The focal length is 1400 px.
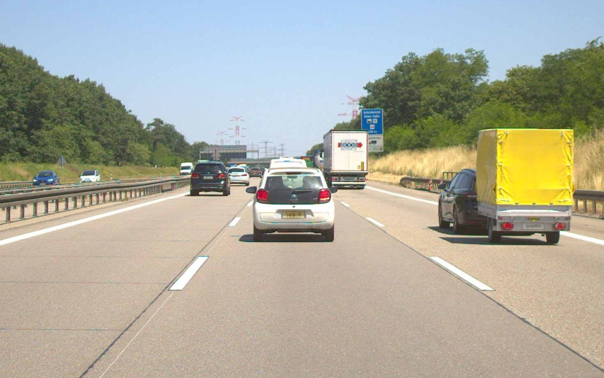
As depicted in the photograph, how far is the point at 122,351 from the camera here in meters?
11.7

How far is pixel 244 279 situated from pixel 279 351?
24.0 ft

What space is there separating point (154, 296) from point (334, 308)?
2447mm

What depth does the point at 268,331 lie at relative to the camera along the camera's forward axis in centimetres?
1297

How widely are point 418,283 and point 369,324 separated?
16.1 feet

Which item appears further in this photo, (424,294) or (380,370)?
(424,294)

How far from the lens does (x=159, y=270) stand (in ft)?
66.5

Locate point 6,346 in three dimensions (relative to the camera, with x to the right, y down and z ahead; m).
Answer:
(-2.51, 1.33, 11.94)

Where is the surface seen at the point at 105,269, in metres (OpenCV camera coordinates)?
(-2.82, 1.15, 20.12)

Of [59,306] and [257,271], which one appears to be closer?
[59,306]

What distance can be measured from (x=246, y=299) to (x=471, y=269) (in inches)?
226

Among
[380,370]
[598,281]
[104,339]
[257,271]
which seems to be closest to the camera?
[380,370]

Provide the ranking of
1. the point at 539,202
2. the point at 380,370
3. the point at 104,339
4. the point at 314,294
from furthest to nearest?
the point at 539,202, the point at 314,294, the point at 104,339, the point at 380,370

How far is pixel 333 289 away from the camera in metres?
17.5

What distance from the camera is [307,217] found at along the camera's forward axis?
85.3ft

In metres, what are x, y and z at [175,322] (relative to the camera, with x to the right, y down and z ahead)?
(-1.23, 1.29, 13.71)

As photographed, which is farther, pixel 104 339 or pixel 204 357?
pixel 104 339

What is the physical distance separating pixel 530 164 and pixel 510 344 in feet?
45.5

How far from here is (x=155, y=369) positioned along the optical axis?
34.8 feet

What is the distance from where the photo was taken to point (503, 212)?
27043 mm

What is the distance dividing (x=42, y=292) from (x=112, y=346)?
5100mm

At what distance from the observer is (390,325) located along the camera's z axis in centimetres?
1367

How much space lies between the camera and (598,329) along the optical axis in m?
13.4
